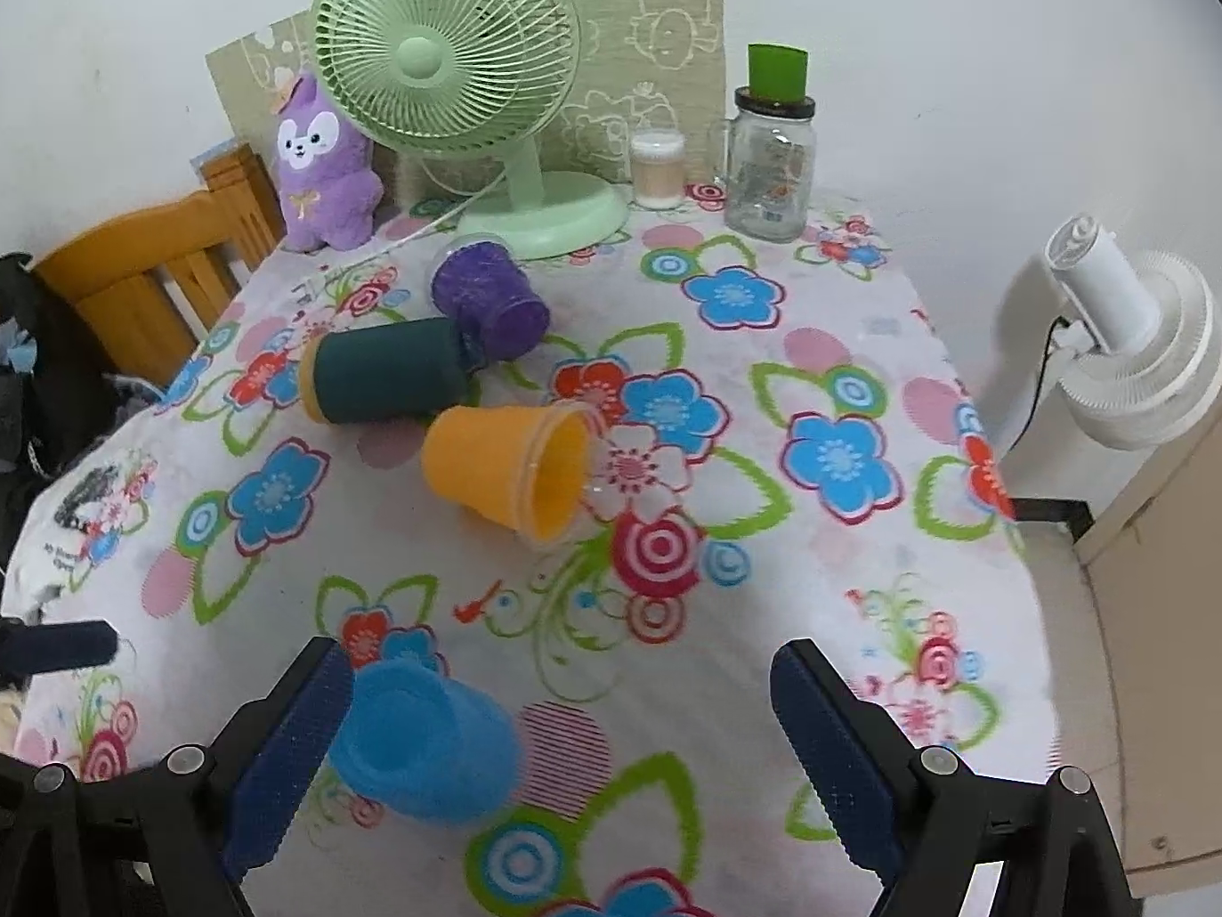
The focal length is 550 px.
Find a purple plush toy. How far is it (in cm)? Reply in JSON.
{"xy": [330, 191], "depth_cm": 48.7}
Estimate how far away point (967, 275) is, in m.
0.55
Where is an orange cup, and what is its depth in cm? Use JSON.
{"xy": [518, 465], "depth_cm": 25.1}
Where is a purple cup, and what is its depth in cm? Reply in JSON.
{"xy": [478, 284], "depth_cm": 35.6}
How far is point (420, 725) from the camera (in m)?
0.17
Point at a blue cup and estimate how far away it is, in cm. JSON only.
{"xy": [429, 746], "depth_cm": 16.7}
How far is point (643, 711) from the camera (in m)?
0.24
